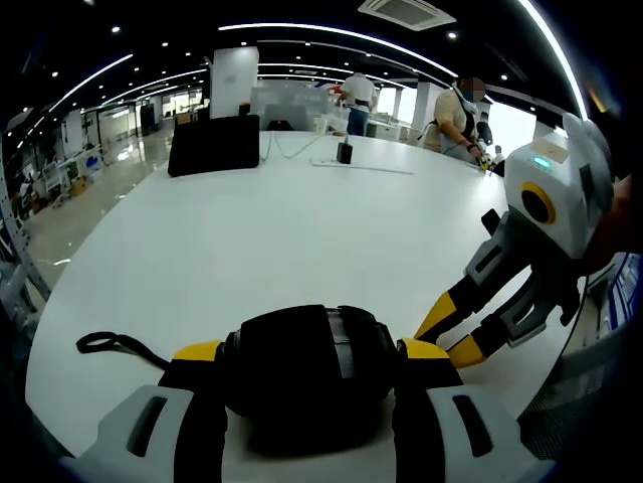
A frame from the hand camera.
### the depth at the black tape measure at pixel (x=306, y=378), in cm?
6.7

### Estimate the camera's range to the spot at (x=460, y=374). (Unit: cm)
13.3

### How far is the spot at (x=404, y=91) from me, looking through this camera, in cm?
478.1

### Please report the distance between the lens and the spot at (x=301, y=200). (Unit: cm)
35.5

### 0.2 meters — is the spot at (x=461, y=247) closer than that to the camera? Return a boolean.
false

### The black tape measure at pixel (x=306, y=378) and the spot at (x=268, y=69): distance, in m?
6.996

